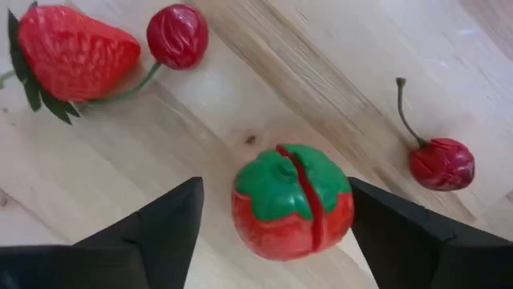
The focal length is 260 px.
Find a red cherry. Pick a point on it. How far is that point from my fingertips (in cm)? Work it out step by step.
Where the fingertips would meet: pixel (281, 189), depth ~ 10.9 cm
Red cherry: pixel (177, 32), depth ~ 9.0 cm
Forward = object depth - fingertip depth = 9.0 - 10.9 = -1.9 cm
Right of the fingertips ~ -3.8 cm
Down from the fingertips ~ -5.7 cm
Straight-line distance = sqrt(forward**2 + right**2 + down**2) = sqrt((-1.9)**2 + (-3.8)**2 + (-5.7)**2) = 7.1 cm
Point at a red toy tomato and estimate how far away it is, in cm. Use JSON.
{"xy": [292, 209], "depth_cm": 7.9}
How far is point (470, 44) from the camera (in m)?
0.11
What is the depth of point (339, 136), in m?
0.12
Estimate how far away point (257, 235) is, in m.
0.08
